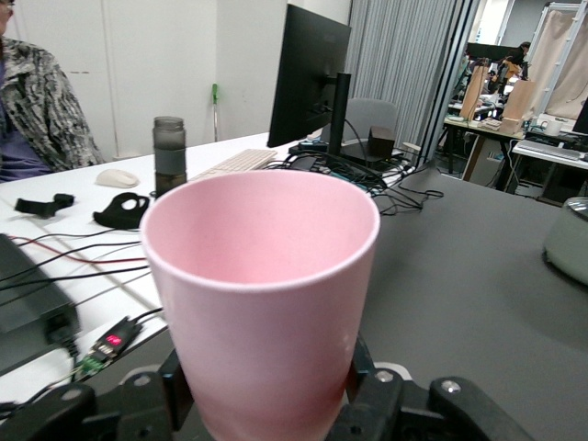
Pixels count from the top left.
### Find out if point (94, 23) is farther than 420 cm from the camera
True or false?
false

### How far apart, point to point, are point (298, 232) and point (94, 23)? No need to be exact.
approx. 224 cm

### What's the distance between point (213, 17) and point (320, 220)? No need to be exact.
approx. 274 cm

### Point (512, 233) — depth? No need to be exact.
approx. 94 cm

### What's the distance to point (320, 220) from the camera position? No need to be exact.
approx. 14 cm

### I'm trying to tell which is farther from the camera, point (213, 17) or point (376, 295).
point (213, 17)

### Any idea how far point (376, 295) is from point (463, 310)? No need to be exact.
approx. 15 cm

